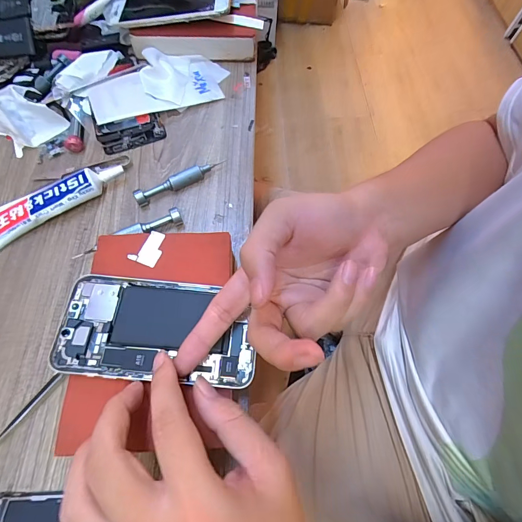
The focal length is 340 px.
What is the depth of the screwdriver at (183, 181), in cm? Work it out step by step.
Edge pixels: (135, 200), (222, 162)
Real size across the line of sight ≈ 10.1 cm
Size in the image = √((222 − 135)² + (200 − 162)²) = 95 px
Depth = focal length × real size / size in the image = 340 × 10.1 / 95 = 36.1 cm
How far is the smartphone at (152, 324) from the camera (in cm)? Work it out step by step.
Edge pixels: (55, 336), (256, 356)
Real size across the line of sight ≈ 15.1 cm
Size in the image = √((256 − 55)² + (356 − 336)²) = 202 px
Depth = focal length × real size / size in the image = 340 × 15.1 / 202 = 25.4 cm
